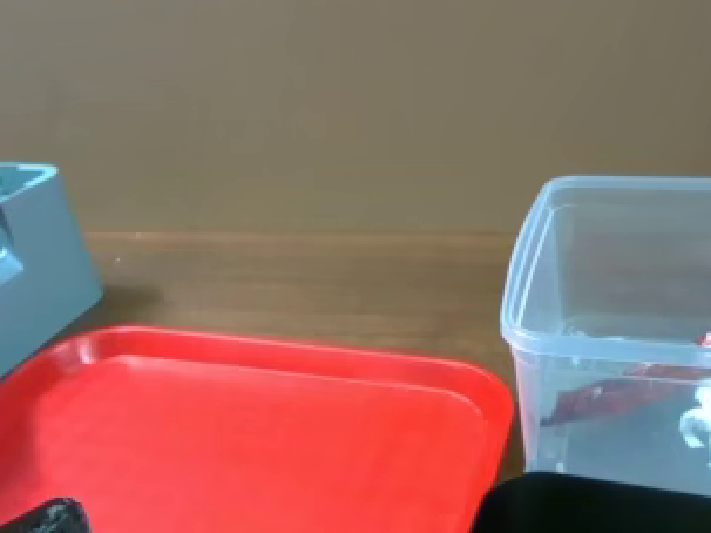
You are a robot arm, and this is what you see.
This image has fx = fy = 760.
- i need the depth for point x=554, y=285
[A] 28.3 cm
[B] 19.2 cm
[C] 41.7 cm
[D] 61.3 cm
- [C] 41.7 cm
- Please compute the straight-line distance between point x=78, y=520 and point x=282, y=1.
[A] 100.3 cm
[B] 54.6 cm
- [B] 54.6 cm
- Which has the larger distance to the camera, point x=78, y=520 or point x=569, y=435?
[A] point x=78, y=520
[B] point x=569, y=435
- [B] point x=569, y=435
- Find which of point x=533, y=318 and point x=282, y=1 lies farther from the camera.
[A] point x=533, y=318
[B] point x=282, y=1
- [B] point x=282, y=1
- Depth of point x=26, y=503 from the viewer?
[A] 39.5 cm
[B] 138.0 cm
[C] 59.9 cm
[D] 90.9 cm
- [A] 39.5 cm
- Checking: how far is point x=705, y=369 from my camera right now?
[A] 12.0 cm
[B] 5.5 cm
[C] 26.0 cm
- [C] 26.0 cm
- For the log: distance between point x=569, y=435 and point x=705, y=369?
[A] 9.4 cm
[B] 13.6 cm
[C] 6.4 cm
[D] 19.8 cm
- [C] 6.4 cm
- Between point x=554, y=285 and point x=26, y=503, how far is it?
[A] 43.2 cm
[B] 19.5 cm
[C] 29.1 cm
- [C] 29.1 cm
